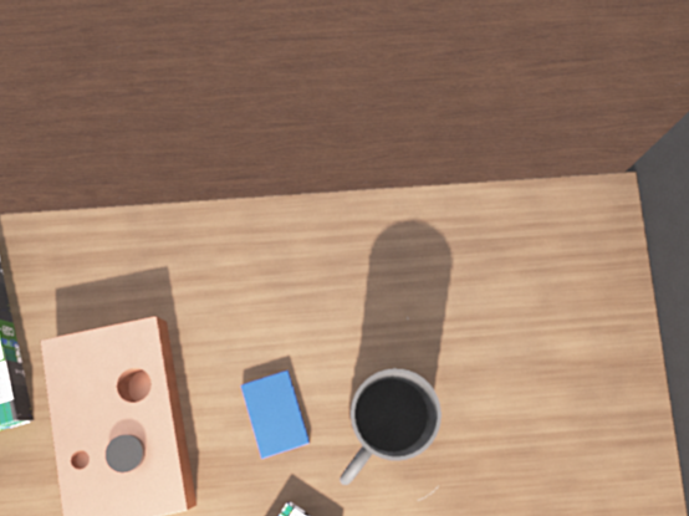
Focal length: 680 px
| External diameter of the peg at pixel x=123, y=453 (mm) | 33 mm |
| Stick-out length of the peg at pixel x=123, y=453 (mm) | 9 mm |
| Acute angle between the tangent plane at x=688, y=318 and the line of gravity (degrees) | 0 deg |
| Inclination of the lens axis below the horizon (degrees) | 76 deg |
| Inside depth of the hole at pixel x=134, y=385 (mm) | 32 mm |
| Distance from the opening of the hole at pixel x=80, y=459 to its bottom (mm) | 13 mm |
